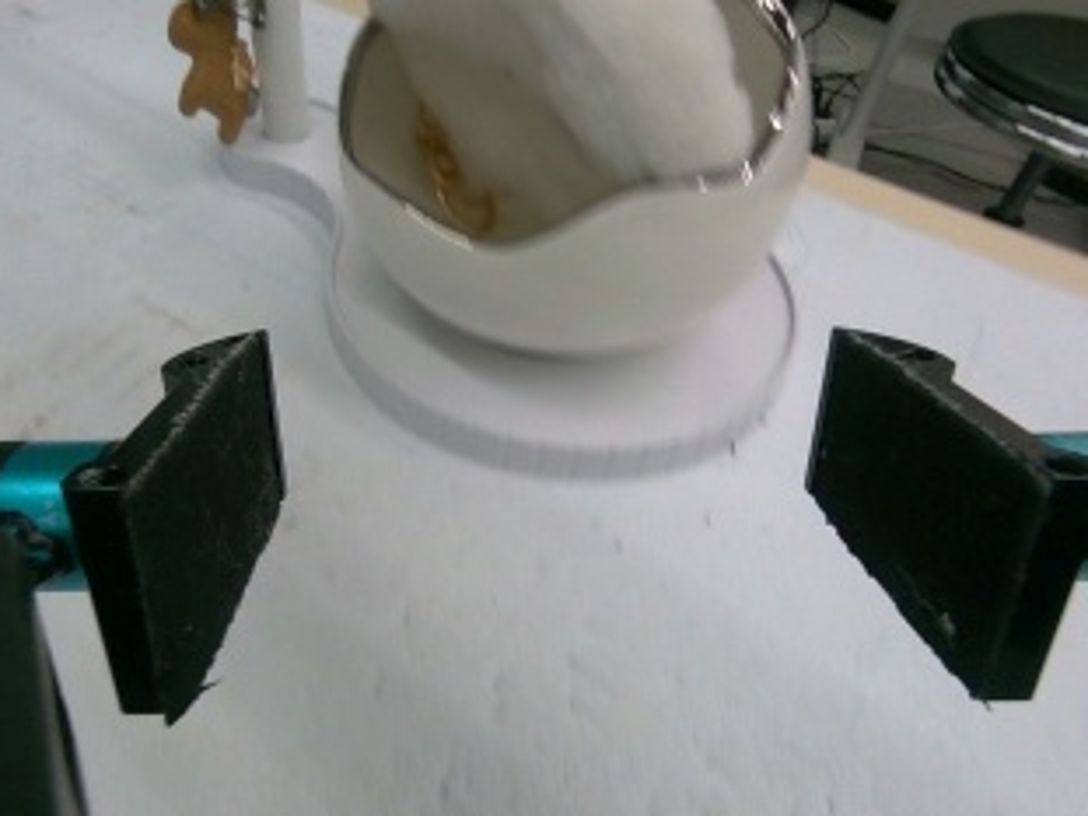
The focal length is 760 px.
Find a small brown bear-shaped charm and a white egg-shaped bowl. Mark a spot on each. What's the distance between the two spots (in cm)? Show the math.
Small brown bear-shaped charm: pixel (211, 85), depth ≈ 28.2 cm
White egg-shaped bowl: pixel (603, 285), depth ≈ 18.7 cm
Gap across the image ≈ 16.0 cm
Depth gap = 28.2 − 18.7 = 9.5 cm
Straight-line distance = √(gap across the image² + depth gap²) = √(16.0² + 9.5²) = 18.6 cm
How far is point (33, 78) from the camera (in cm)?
36.7
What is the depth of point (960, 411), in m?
0.082
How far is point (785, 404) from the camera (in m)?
0.255
